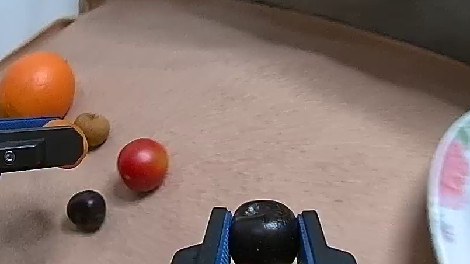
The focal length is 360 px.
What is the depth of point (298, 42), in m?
0.289
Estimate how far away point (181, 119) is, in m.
0.250
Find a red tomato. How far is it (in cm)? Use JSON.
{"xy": [141, 159], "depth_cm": 20.1}
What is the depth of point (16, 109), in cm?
22.7
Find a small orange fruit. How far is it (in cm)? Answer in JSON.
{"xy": [38, 86], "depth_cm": 23.7}
